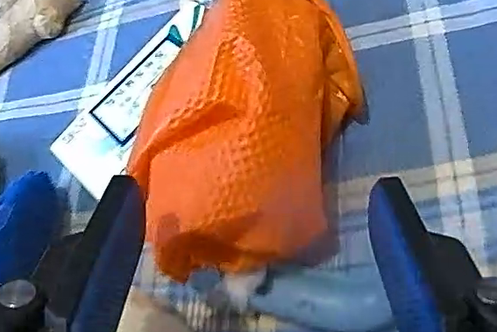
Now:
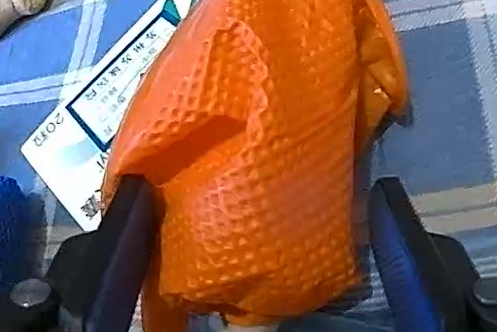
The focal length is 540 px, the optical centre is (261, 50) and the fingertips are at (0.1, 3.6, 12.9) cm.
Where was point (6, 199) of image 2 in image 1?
[38, 189]
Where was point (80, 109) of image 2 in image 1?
[100, 114]
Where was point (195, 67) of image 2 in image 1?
[200, 78]
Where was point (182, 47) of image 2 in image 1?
[187, 64]
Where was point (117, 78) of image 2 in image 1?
[131, 89]
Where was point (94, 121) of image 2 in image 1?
[114, 123]
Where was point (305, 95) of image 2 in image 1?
[284, 98]
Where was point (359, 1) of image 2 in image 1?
[324, 24]
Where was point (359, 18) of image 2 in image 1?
[325, 38]
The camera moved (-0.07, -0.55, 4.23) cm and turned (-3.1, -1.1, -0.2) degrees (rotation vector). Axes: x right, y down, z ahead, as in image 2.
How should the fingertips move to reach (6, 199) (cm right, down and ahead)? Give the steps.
Same point in image 1: (38, 189)
Lens distortion: too large to triangulate
Estimated depth ≈ 15.7 cm
Right of the camera ≈ -8.3 cm
Down from the camera ≈ 4.9 cm
From the fingertips = (right, down, depth) − fingertips = (-8.3, 4.9, 15.7) − (0.1, 3.6, 12.9) = (-8.4, 1.3, 2.8) cm
Between the fingers? no
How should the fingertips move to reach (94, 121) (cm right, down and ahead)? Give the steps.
Same point in image 1: (114, 123)
Lens distortion: small
Corrected for the turn = (114, 123) rotated by (3.1, 1.1, 0.2) degrees = (126, 93)
Disparity in x = 126 − 94 = 32 px
Pixels from centre = 126 − 261 = -135 px
Depth = (focal length × move right − pixels from centre × move ahead) / disparity = (540 × (-0.07) − (-135) × 4.23) / 32 = (-37.8 − (-571.05)) / 32 = 533.25 / 32 = 16.7 cm
Right of the camera ≈ -5.4 cm
Down from the camera ≈ 2.3 cm
From the fingertips = (right, down, depth) − fingertips = (-5.4, 2.3, 16.7) − (0.1, 3.6, 12.9) = (-5.5, -1.3, 3.8) cm
Between the fingers? no
